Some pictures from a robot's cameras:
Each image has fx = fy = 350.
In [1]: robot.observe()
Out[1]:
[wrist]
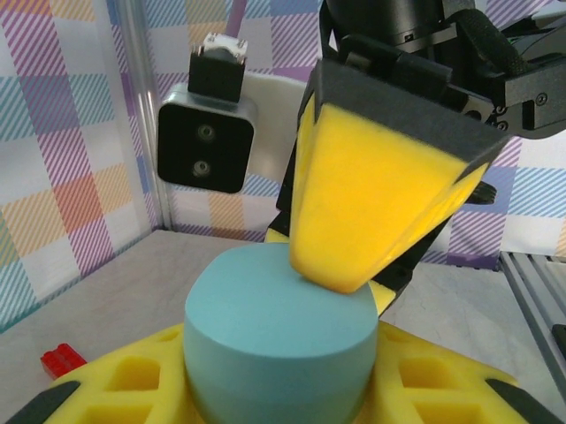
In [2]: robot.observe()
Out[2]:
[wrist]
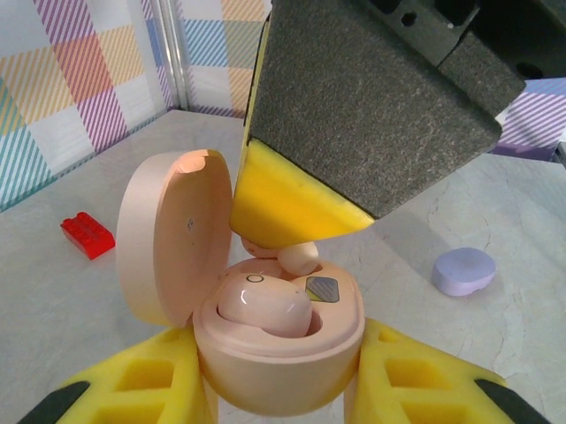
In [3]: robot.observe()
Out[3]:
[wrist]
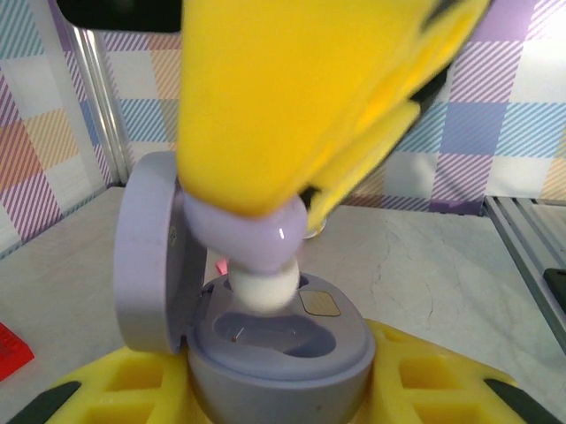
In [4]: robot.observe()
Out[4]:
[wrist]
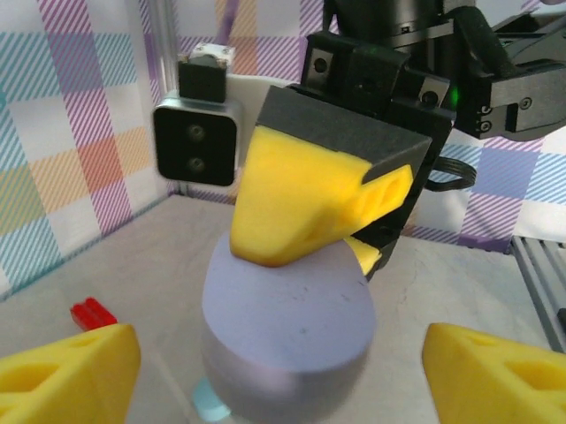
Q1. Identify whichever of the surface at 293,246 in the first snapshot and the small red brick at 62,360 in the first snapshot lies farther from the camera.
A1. small red brick at 62,360 in the first snapshot

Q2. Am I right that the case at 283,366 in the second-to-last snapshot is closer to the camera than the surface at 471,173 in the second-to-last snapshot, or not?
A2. yes

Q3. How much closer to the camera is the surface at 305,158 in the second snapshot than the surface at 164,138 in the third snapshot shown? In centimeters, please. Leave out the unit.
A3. 64.6

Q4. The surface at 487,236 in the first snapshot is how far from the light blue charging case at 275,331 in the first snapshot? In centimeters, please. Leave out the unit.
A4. 71.1

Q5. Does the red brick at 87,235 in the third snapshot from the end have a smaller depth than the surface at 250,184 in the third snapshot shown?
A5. no

